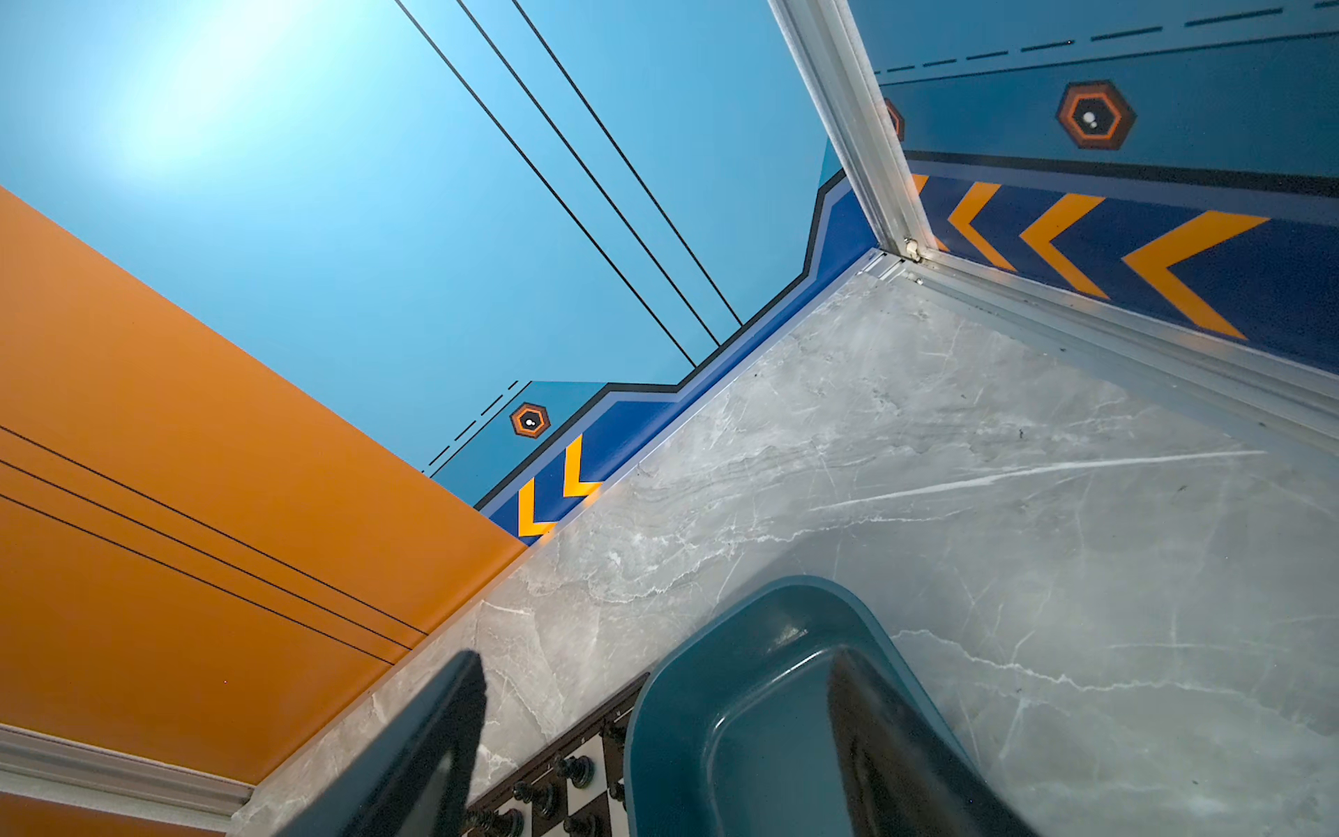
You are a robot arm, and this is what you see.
The photo places the dark blue tray at <732, 768> at a depth of 11.4 inches.
The length of the hexagon badge at <1095, 114> is about 1.8 inches.
